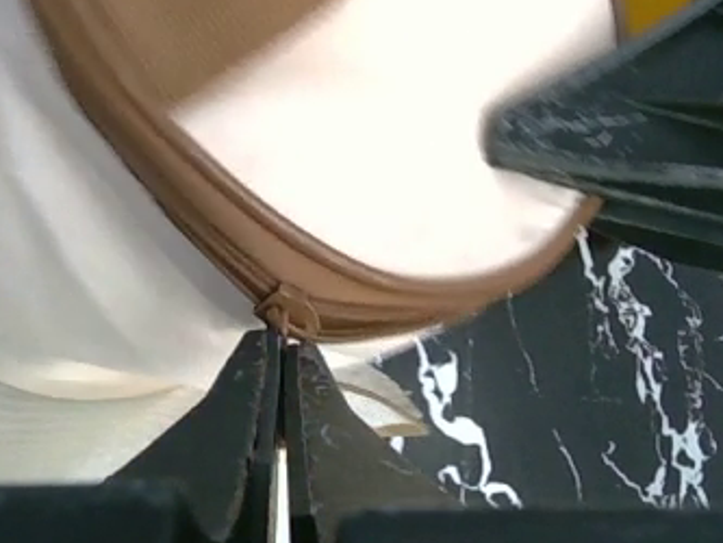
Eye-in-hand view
Check: the point at (x=470, y=420) nearer than 300mm to camera? True or false?
Answer: false
The point at (x=454, y=203) — depth?
Answer: 183mm
Estimate the camera's range to the point at (x=480, y=157).
Answer: 194mm
Looking at this photo, what's the depth of the point at (x=140, y=137)?
Answer: 138mm
distance camera the point at (x=654, y=476)
Answer: 479mm
Say the depth of the point at (x=118, y=246).
Answer: 158mm
